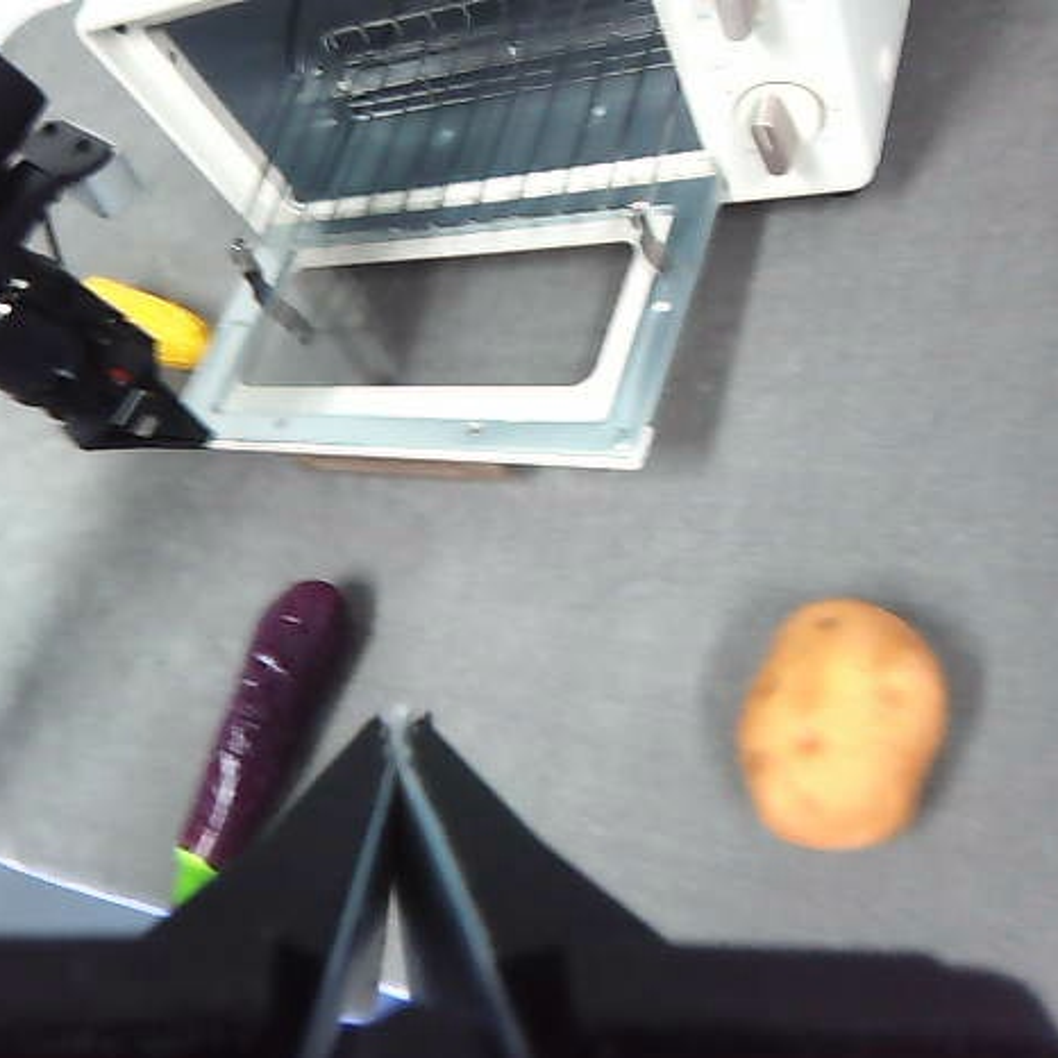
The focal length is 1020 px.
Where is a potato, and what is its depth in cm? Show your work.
Location: (841, 723)
Edge pixels: (791, 843), (892, 614)
Apparent span = √((892 - 791)² + (843 - 614)²) = 250 px
True span ≈ 9.0 cm
Distance = focal length · true span / apparent span = 1020 · 9.0 / 250 = 36.7 cm
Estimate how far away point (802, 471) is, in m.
0.455
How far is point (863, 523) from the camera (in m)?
0.433
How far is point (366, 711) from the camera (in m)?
0.509
